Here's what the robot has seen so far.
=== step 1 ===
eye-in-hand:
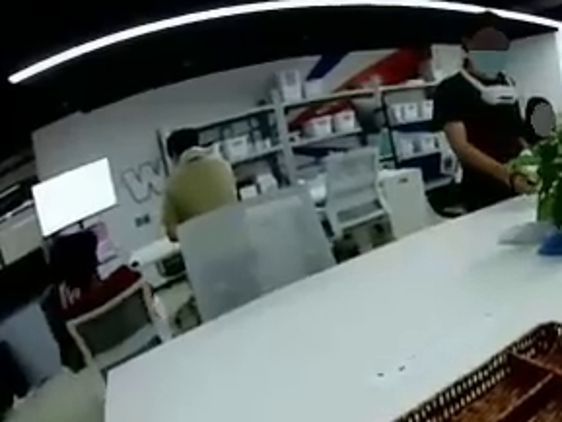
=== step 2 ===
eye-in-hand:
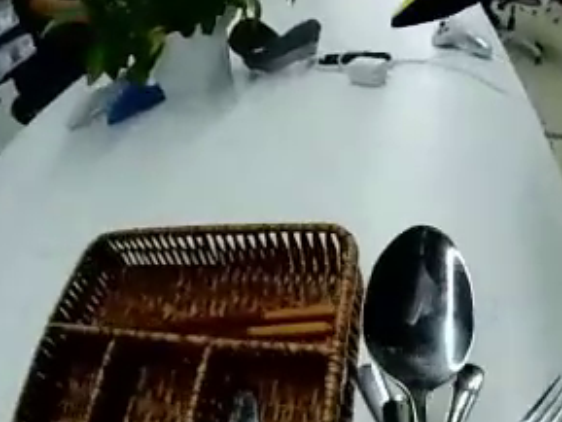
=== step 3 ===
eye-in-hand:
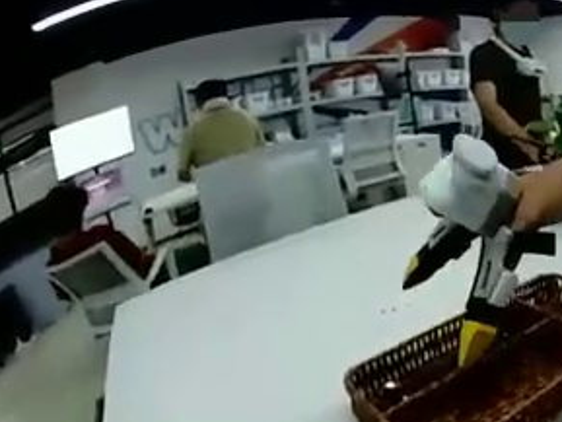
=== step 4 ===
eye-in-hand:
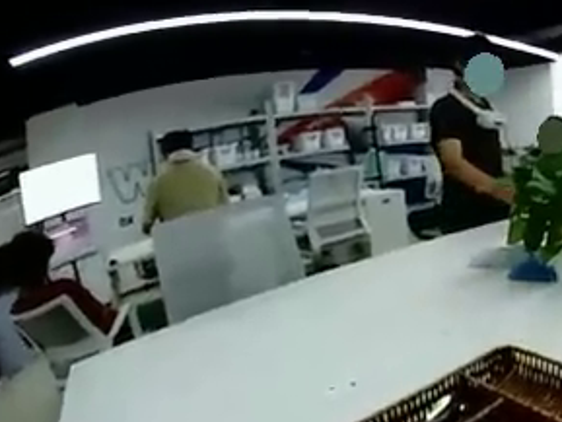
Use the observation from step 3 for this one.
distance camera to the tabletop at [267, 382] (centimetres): 53
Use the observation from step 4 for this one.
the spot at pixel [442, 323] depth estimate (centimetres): 70
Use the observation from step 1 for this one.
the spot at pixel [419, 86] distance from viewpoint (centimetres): 539
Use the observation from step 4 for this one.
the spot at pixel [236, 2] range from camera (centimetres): 381
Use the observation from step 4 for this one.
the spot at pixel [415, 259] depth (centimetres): 116
